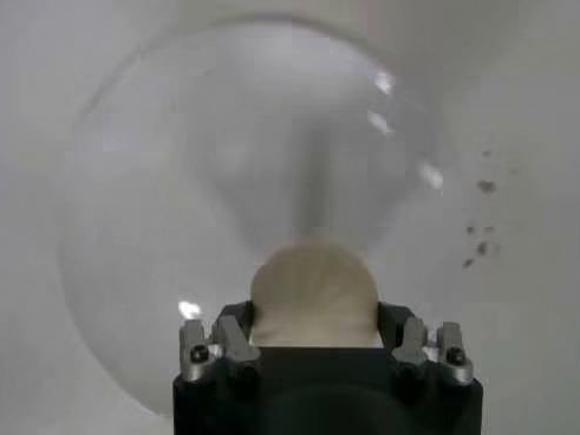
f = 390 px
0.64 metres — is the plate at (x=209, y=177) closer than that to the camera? yes
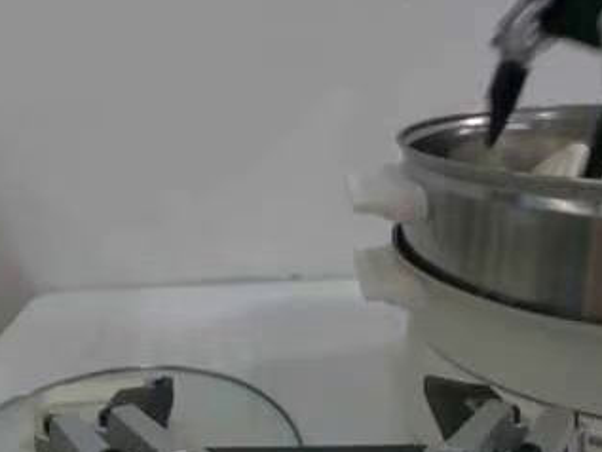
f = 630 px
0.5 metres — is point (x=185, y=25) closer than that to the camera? no
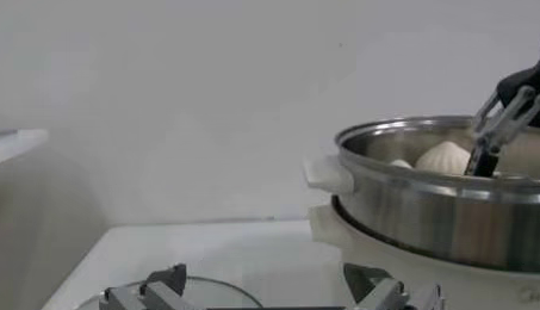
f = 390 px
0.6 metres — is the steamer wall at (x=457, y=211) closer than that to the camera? yes
